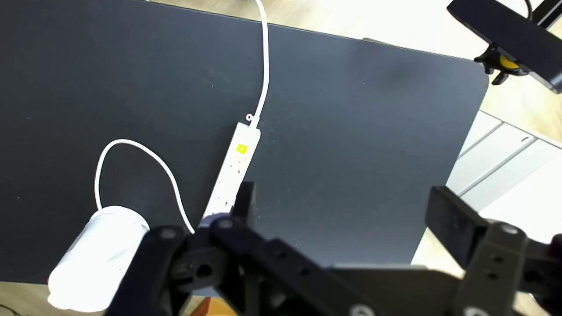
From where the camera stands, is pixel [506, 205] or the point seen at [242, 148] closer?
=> the point seen at [242, 148]
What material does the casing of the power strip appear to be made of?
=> White plastic
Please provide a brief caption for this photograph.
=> Power strip on a black tabletop
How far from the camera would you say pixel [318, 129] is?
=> 68.2 cm
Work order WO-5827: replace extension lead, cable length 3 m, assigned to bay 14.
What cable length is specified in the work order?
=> The specified cable length is 3 m.
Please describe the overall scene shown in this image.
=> The photograph looks down on a dark, flat tabletop holding a white power strip with a cable and a white cylindrical object with a white cord beside it. Black mechanical gripper parts extend into the frame along the bottom and right edges. A light wood-toned floor, white panels and a black device on an arm are visible beyond the table.
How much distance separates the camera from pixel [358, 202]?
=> 76.8 cm
